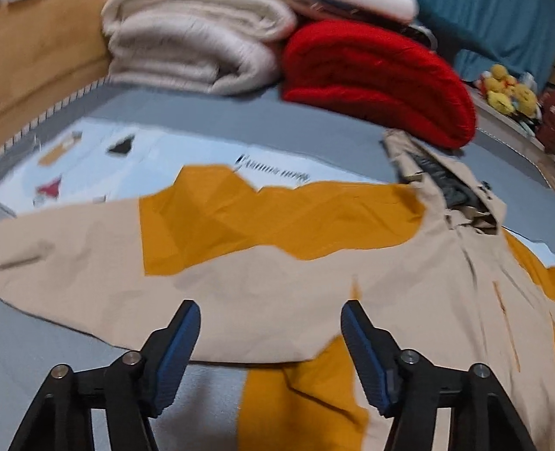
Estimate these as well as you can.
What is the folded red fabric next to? It is next to a pile of folded off-white patterned fabric.
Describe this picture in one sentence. A beige and mustard garment is spread out on a grey surface in front of black gripper jaws, with folded fabrics and a yellow plush-looking item behind it.
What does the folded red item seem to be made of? It seems to be made of soft, thick cloth.
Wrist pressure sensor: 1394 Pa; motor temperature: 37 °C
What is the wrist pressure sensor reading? 1394 Pa
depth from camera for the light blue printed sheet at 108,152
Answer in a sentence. It's about 40.8 cm away.
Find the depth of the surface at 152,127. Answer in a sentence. The camera is 48.5 cm from the surface at 152,127.
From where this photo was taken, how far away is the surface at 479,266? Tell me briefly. Close to 33.0 cm.
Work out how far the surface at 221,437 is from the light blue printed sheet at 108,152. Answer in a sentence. I get 47.8 cm.
